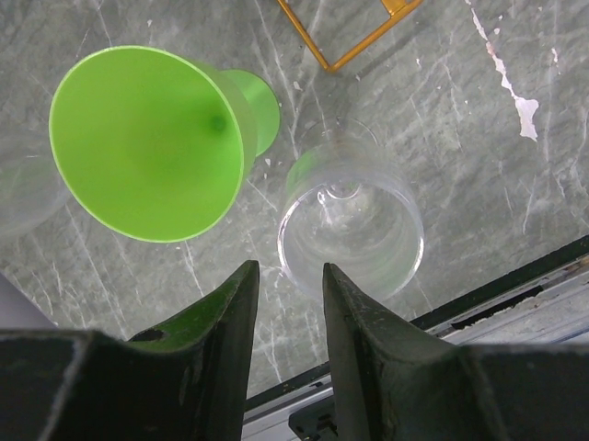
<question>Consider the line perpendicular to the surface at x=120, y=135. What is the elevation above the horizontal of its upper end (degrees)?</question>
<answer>10°</answer>
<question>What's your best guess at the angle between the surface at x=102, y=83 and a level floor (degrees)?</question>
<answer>77°</answer>
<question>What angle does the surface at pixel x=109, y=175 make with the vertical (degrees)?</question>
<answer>9°</answer>
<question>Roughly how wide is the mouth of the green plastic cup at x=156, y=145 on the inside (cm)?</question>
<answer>7.7 centimetres</answer>
